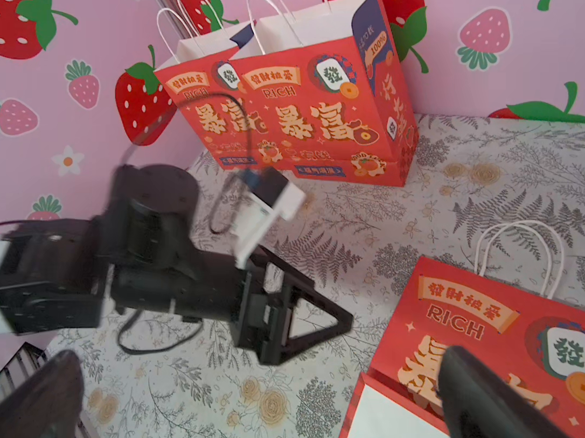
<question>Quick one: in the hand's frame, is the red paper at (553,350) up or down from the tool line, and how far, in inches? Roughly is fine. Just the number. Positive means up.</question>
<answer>-9</answer>
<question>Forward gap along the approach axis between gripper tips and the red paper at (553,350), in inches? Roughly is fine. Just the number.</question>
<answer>8</answer>
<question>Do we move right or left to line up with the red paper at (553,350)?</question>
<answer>right</answer>
